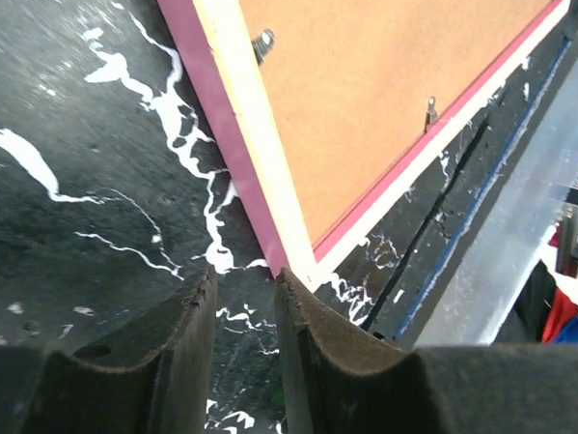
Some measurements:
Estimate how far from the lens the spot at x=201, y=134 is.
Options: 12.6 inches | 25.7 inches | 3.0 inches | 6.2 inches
6.2 inches
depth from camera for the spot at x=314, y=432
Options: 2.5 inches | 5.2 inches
2.5 inches
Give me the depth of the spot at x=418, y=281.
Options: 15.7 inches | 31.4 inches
15.7 inches
